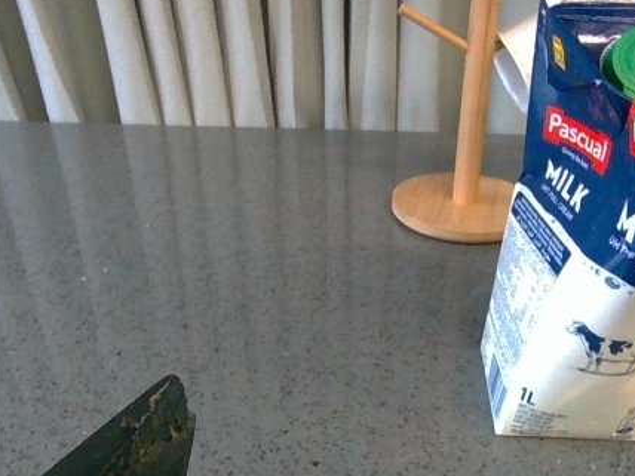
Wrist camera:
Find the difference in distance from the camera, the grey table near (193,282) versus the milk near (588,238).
19.8cm
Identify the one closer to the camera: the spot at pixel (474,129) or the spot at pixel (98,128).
The spot at pixel (474,129)
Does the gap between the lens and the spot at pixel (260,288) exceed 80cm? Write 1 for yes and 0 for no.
0
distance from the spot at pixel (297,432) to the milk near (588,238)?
16.7cm
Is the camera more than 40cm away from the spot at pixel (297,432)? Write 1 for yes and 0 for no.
0
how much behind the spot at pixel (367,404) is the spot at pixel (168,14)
38.3cm
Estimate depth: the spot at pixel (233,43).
70.0cm
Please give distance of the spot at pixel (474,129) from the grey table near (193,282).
25.0cm
